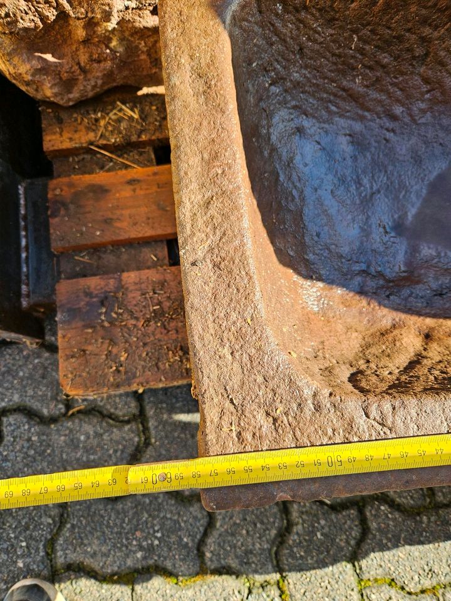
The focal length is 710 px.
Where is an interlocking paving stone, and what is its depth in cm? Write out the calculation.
Location: (133, 534)
Edge pixels: (56, 542), (203, 529)
Size in the image = √((203 − 56)² + (542 − 529)²) = 148 px
Actual size ≈ 20.9 cm
Depth = focal length × actual size / size in the image = 710 × 20.9 / 148 = 100.3 cm
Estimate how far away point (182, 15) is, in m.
0.822
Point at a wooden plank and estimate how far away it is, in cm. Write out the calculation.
Location: (121, 332)
Edge pixels: (60, 352), (183, 313)
Size in the image = √((183 − 60)² + (352 − 313)²) = 129 px
Actual size ≈ 16.2 cm
Depth = focal length × actual size / size in the image = 710 × 16.2 / 129 = 89.2 cm
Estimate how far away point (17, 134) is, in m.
1.000
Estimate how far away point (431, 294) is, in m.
0.892
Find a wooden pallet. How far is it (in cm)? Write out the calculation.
Location: (114, 245)
Edge pixels: (104, 95), (124, 388)
Size in the image = √((124 − 104)² + (388 − 95)²) = 294 px
Actual size ≈ 38.4 cm
Depth = focal length × actual size / size in the image = 710 × 38.4 / 294 = 92.7 cm
